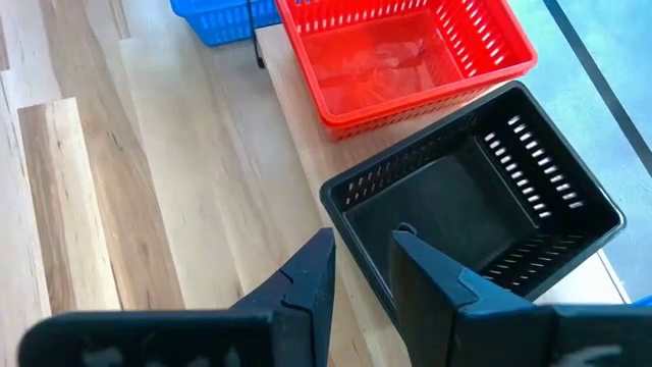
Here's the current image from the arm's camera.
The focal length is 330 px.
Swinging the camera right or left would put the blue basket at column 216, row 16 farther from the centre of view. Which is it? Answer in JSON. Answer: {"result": "right"}
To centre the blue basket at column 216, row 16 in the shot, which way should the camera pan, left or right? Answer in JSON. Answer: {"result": "left"}
